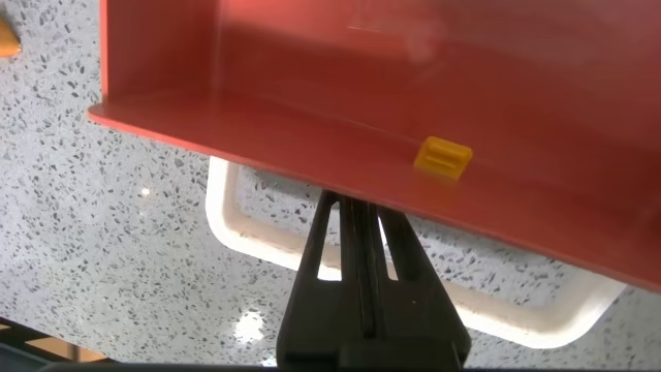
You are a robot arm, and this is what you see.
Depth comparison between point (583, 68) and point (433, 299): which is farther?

point (583, 68)

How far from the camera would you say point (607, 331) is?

about 0.167 m

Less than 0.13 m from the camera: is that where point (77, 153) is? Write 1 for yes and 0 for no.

0

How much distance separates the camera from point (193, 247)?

about 0.190 m

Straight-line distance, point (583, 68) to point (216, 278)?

about 0.199 m

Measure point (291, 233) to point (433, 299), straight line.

about 0.106 m

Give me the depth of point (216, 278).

about 0.196 m

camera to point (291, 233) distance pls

about 0.172 m

